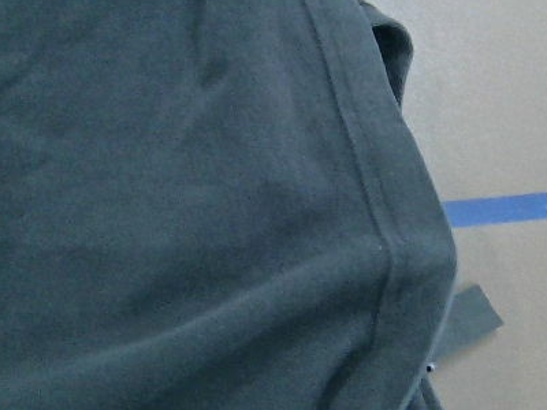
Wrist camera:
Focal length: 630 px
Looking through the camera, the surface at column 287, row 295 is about 18 cm away.
